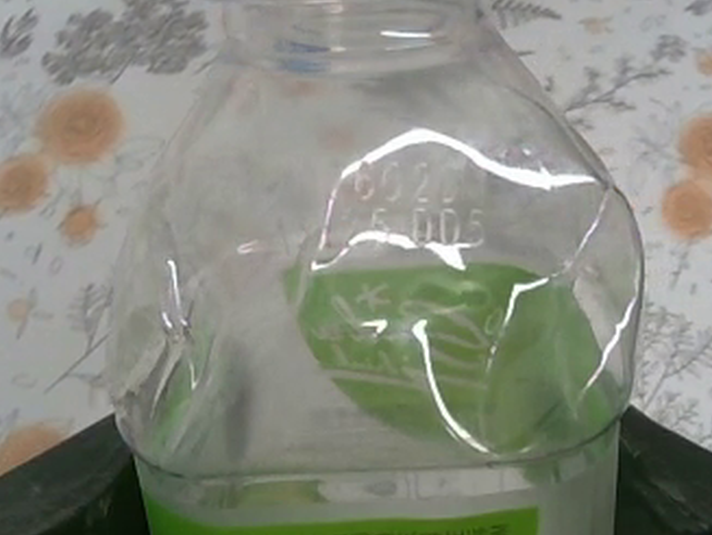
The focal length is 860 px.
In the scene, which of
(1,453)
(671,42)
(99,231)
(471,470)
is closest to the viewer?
(471,470)

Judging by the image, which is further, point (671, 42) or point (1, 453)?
point (671, 42)

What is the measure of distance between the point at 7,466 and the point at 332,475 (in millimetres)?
333

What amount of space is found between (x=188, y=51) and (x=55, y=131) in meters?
0.079

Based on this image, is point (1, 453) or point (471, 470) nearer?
point (471, 470)

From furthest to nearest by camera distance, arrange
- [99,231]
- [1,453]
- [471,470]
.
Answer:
[99,231], [1,453], [471,470]

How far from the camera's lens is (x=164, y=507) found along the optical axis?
0.282ft

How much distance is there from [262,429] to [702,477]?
45 millimetres

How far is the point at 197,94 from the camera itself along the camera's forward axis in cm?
43.8

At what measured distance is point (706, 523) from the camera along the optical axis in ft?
0.239

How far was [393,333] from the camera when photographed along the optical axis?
78mm

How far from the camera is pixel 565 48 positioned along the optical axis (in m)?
0.457

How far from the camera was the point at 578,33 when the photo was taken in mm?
461

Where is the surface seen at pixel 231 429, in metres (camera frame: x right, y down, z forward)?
(-0.012, 0.015, 0.080)

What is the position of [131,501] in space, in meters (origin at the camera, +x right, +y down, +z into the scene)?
(-0.024, 0.025, 0.091)

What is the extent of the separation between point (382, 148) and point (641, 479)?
0.143 ft

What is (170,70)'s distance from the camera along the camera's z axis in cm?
44.2

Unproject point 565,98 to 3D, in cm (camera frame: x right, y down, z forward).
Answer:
(11.1, -8.9, 44.6)

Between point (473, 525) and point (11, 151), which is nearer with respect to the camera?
point (473, 525)

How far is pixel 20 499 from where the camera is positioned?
3.31 inches

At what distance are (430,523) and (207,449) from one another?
22 millimetres

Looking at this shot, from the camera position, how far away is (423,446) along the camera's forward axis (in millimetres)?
77

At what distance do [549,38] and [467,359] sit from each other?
1.362ft
